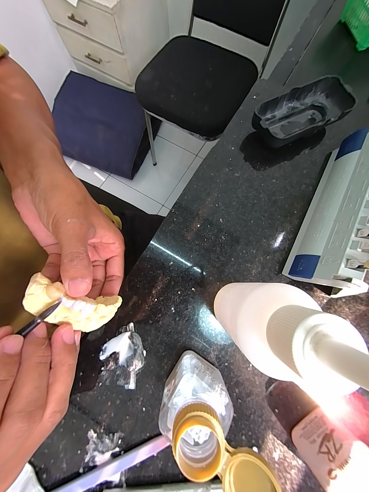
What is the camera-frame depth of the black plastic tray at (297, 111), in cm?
19.8
